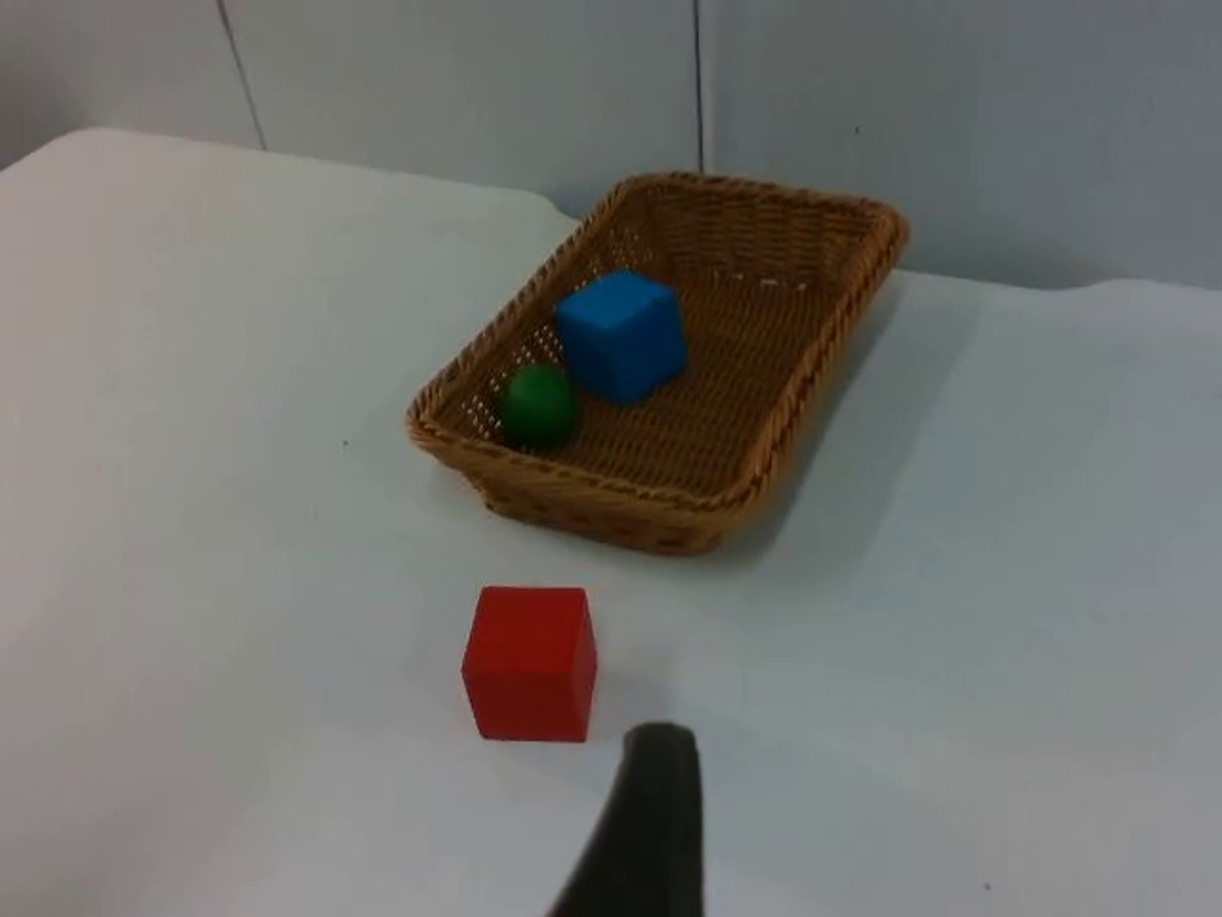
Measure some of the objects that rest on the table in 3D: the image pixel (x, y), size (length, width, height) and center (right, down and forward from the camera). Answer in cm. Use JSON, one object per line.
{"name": "red cube", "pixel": [529, 665], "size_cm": [4.9, 4.5, 5.3], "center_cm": [-3.1, 9.2, 50.2]}

